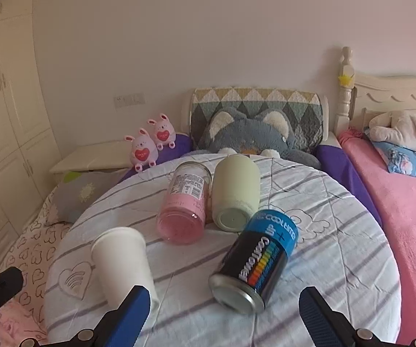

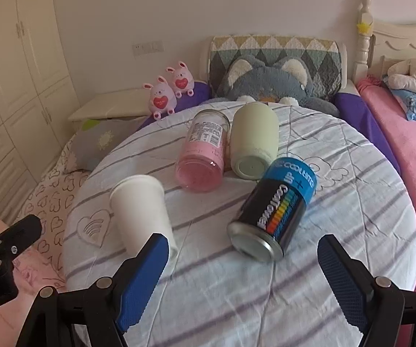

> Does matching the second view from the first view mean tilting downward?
yes
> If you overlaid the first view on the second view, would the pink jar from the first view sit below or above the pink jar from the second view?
below
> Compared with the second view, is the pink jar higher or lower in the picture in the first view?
lower
